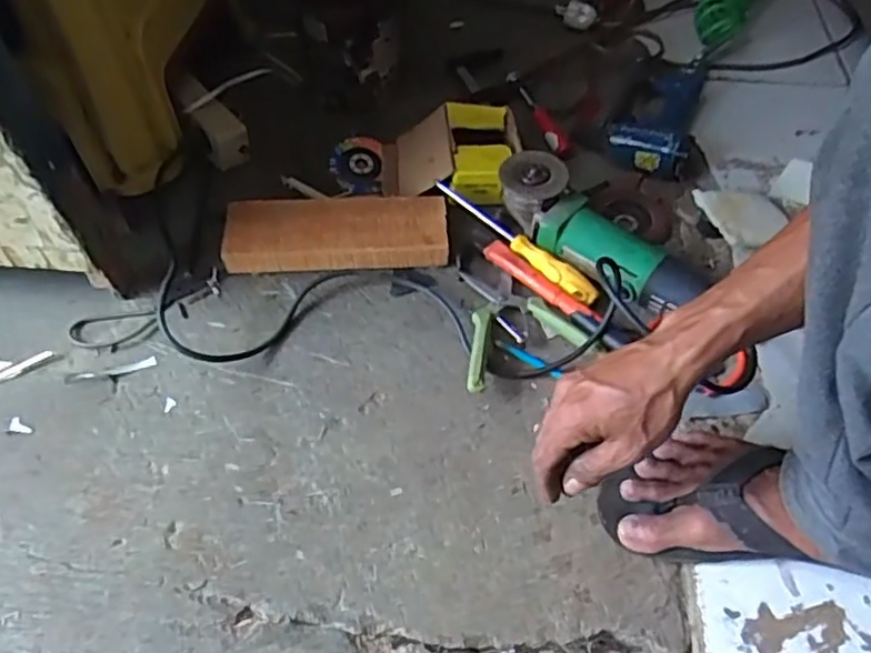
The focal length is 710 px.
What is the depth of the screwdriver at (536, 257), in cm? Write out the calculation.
Opposite edges: (438, 181), (595, 299)
Actual size across the line of sight: about 21.5 cm
Apparent size = sqrt((595 - 438)^2 + (299 - 181)^2) = 196 px
Depth = focal length * actual size / apparent size = 710 * 21.5 / 196 = 77.9 cm
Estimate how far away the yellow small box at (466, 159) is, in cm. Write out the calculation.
Opposite edges: (396, 148), (522, 148)
Actual size across the line of sight: about 15.0 cm
Apparent size = 522 - 396 = 126 px
Depth = focal length * actual size / apparent size = 710 * 15.0 / 126 = 84.5 cm
